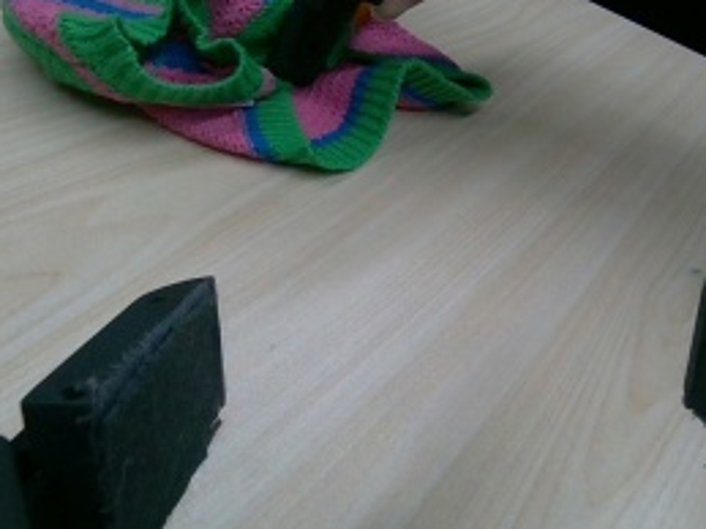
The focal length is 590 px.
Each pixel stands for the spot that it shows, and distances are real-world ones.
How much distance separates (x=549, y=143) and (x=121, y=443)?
0.905 feet

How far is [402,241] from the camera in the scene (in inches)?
9.06

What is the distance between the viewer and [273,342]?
0.617 ft

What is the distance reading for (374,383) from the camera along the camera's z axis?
0.183m

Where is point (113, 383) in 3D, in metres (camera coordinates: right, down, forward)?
(-0.027, 0.013, 0.069)

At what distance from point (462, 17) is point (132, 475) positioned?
0.384 m

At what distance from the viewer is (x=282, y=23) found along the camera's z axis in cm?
26.4

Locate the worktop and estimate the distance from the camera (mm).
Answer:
[481, 284], 220 mm

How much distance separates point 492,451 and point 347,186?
0.123 meters

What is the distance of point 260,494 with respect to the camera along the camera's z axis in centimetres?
15.4

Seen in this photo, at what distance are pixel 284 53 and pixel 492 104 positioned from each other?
118mm

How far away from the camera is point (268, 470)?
159 mm

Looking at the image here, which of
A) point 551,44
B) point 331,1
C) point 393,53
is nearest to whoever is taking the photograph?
point 331,1

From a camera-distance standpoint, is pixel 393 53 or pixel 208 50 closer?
pixel 208 50

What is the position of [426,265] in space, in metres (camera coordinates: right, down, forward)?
(0.028, 0.001, 0.222)

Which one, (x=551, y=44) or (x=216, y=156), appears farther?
(x=551, y=44)

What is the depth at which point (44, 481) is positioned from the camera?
6.7 centimetres

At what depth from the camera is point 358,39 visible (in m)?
0.300
